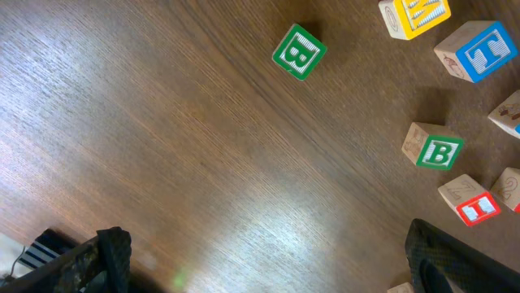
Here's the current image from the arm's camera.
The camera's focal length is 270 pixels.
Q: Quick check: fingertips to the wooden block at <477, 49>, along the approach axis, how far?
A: 12.2 cm.
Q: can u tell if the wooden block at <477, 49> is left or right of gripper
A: Going by the photo, right.
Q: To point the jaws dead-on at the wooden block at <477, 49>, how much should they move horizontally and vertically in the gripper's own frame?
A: It's 15.1 cm right and 5.3 cm up.
